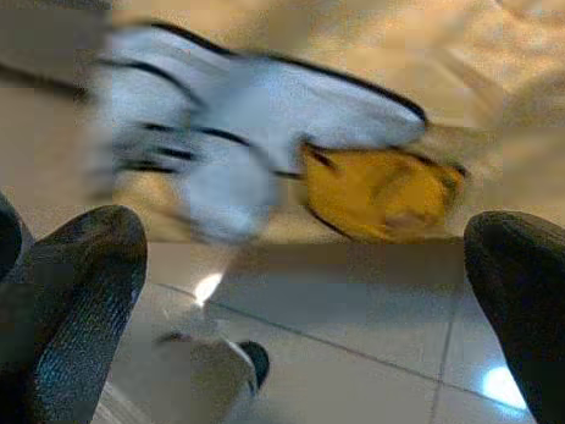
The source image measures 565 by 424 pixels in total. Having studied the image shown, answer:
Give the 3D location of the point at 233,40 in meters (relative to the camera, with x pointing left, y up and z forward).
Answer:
(0.033, 0.113, 0.318)

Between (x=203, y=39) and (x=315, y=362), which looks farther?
(x=315, y=362)

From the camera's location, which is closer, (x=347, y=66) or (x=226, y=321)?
(x=347, y=66)

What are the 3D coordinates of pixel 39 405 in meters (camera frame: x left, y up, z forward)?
(0.030, -0.024, 0.061)

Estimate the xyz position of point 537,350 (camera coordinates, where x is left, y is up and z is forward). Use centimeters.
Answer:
(-4.1, -2.2, 8.2)

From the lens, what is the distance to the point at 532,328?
0.271 feet

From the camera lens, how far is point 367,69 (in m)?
0.34

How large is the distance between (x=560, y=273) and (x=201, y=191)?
1.117ft

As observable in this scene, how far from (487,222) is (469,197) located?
1.182 ft

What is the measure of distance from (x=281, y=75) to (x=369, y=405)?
0.49 m

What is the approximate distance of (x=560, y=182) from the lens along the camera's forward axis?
41.0 centimetres

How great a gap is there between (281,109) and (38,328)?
0.31 m

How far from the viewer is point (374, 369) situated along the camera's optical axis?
0.68 meters

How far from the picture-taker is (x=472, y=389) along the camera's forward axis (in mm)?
670

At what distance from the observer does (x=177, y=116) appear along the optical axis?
0.35m

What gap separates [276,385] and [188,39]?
0.51 m

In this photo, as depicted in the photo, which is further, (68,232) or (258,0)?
(258,0)

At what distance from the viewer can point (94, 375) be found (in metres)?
0.08

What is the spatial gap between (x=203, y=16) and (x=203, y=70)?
3.5 cm

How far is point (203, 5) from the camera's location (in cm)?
30.9

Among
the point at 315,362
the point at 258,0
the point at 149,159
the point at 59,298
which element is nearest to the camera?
the point at 59,298

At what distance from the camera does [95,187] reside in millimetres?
380

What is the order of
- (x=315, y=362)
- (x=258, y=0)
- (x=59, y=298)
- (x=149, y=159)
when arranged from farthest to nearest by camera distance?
(x=315, y=362), (x=149, y=159), (x=258, y=0), (x=59, y=298)
